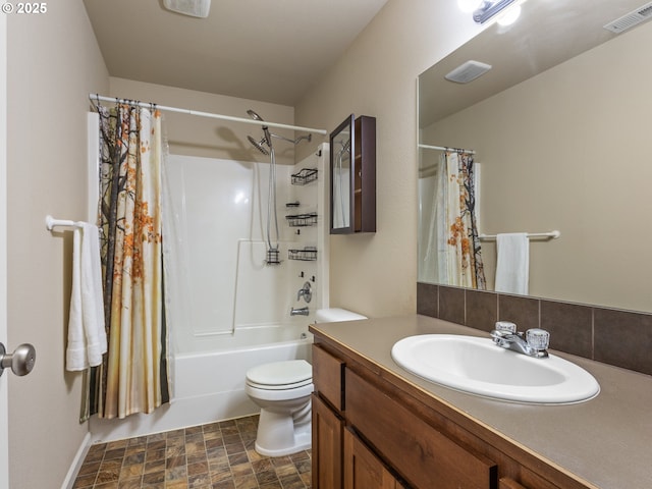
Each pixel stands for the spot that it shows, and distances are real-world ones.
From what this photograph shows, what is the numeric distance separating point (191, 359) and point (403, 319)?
144 cm

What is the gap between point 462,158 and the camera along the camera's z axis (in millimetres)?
1390

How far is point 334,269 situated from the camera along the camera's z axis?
8.12ft

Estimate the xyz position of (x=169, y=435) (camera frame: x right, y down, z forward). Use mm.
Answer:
(-955, 1166, 2090)

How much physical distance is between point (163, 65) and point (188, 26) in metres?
0.61

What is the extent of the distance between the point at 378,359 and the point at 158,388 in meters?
1.69

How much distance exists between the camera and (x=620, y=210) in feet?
2.93

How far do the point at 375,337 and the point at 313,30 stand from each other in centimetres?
191

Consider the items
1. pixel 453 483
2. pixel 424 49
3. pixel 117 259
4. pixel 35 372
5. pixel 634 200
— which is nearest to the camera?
pixel 453 483

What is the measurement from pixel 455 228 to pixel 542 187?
0.38 m

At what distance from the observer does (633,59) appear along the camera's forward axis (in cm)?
87

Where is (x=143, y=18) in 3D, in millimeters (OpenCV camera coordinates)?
(-1080, -1332, 2021)

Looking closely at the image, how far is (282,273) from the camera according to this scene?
3188 millimetres

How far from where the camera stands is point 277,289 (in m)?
3.16

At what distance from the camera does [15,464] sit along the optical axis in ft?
3.35

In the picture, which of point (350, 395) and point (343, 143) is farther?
point (343, 143)

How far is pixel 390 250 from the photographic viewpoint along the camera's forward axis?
6.01 feet

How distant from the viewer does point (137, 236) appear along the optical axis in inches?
80.1

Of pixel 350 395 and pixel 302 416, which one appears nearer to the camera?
pixel 350 395

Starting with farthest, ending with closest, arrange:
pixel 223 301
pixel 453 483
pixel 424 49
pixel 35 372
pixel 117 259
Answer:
pixel 223 301
pixel 117 259
pixel 424 49
pixel 35 372
pixel 453 483

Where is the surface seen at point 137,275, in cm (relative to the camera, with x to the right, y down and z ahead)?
(-112, 18, 203)

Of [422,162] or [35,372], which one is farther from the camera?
[422,162]

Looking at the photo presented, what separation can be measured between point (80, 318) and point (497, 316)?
1.75 m
